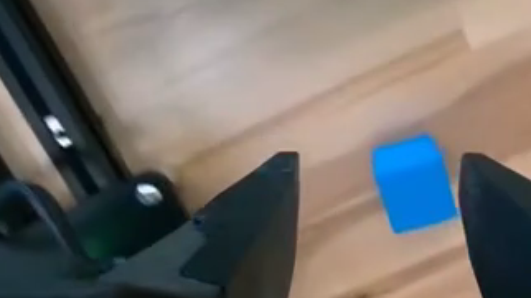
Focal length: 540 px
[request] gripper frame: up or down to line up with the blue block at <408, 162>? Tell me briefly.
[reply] Go down.
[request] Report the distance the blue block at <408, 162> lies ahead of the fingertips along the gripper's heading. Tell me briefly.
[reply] Looks like 110 millimeters.
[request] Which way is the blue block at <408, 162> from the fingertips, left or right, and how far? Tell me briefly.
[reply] That's 19 millimeters to the right.
